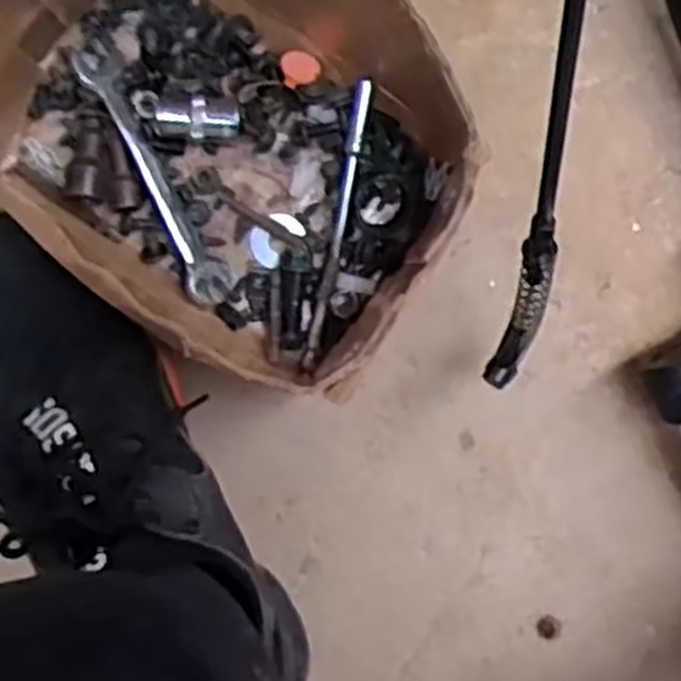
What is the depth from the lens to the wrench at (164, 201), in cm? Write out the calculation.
Opposite edges: (88, 51), (216, 305)
Real size across the line of sight ≈ 13.6 cm
Size in pixels = √((216 − 88)² + (305 − 51)²) = 284 px
Focal length ≈ 930 px
Depth = focal length × real size ÷ size in pixels = 930 × 13.6 ÷ 284 = 44.5 cm
